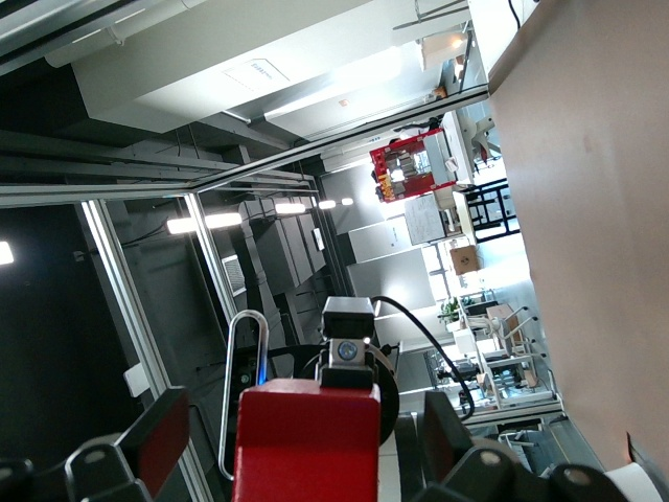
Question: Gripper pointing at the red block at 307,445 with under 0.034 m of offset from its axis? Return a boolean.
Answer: True

